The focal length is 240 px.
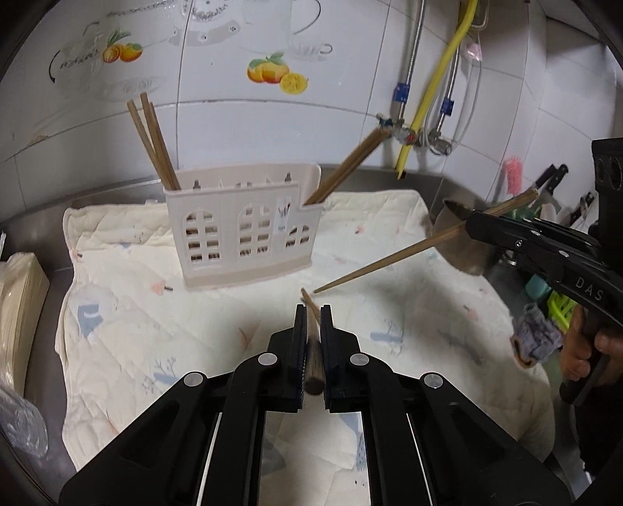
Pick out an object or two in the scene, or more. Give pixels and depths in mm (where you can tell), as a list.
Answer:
- pink brush (513,175): 409 mm
- wooden chopstick (313,362)
- yellow hose (432,85): 353 mm
- cream utensil holder (241,230): 261 mm
- quilted cloth (194,323): 248 mm

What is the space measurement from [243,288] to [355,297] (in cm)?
15.4

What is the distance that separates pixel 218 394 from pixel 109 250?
346mm

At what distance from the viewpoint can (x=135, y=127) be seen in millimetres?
234

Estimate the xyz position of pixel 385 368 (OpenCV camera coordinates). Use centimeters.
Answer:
(2.5, 4.0, 7.3)

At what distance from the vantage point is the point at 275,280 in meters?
0.328

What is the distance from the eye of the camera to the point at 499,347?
274mm

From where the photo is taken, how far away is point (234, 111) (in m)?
0.297

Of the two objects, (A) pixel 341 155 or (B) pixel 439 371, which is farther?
(A) pixel 341 155

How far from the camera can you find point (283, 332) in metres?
0.100

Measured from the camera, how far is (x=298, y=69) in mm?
291

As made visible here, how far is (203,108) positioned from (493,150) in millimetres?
632

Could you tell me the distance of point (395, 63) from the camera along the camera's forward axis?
0.336 m

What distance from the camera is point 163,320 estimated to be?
9.36 inches

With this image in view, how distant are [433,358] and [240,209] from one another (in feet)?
0.961

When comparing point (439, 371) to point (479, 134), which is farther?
point (479, 134)

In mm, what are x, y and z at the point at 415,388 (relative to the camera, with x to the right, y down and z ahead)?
(35, 47, 68)

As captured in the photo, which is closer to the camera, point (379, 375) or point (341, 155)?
point (379, 375)
